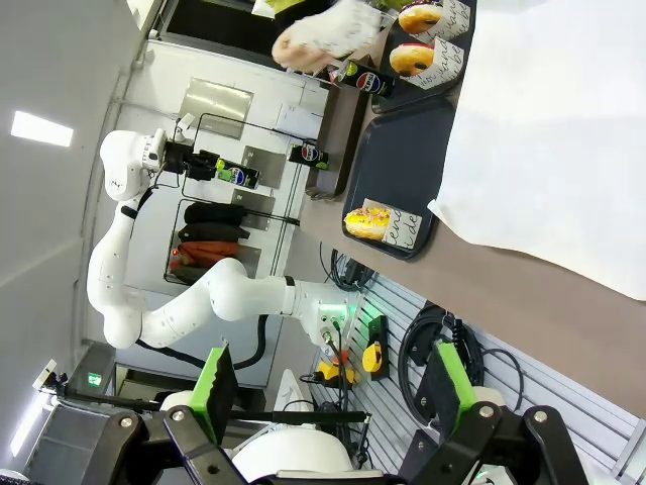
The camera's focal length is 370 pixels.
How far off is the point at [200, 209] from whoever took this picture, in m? 3.78 m
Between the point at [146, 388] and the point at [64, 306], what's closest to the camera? the point at [64, 306]
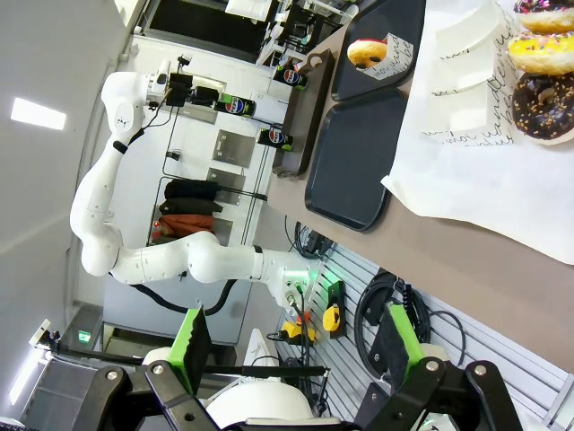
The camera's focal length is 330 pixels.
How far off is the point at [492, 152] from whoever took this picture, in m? 0.29 m
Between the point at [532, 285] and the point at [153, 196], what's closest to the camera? the point at [532, 285]
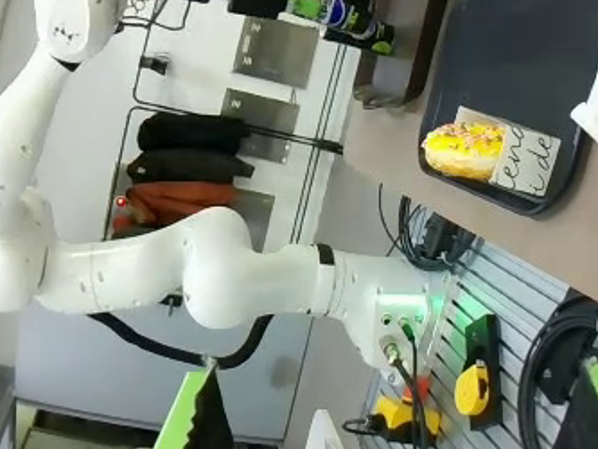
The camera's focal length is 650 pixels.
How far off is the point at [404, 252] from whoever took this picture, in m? 0.97 m
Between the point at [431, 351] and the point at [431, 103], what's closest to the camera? the point at [431, 103]
